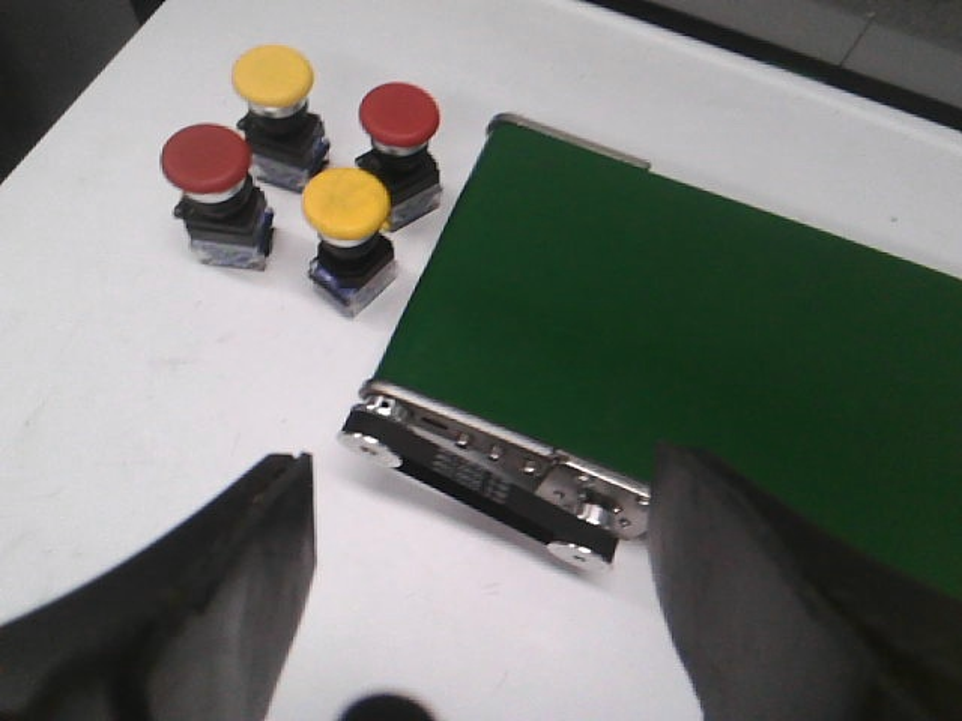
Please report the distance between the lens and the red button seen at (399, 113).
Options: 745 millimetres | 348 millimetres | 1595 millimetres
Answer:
348 millimetres
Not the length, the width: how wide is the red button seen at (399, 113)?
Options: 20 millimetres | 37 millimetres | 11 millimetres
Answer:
37 millimetres
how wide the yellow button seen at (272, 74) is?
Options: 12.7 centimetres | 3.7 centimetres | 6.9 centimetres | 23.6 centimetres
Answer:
3.7 centimetres
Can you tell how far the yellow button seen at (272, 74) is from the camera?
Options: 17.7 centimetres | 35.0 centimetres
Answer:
35.0 centimetres
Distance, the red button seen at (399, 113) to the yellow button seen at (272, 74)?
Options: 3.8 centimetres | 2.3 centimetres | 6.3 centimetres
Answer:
6.3 centimetres
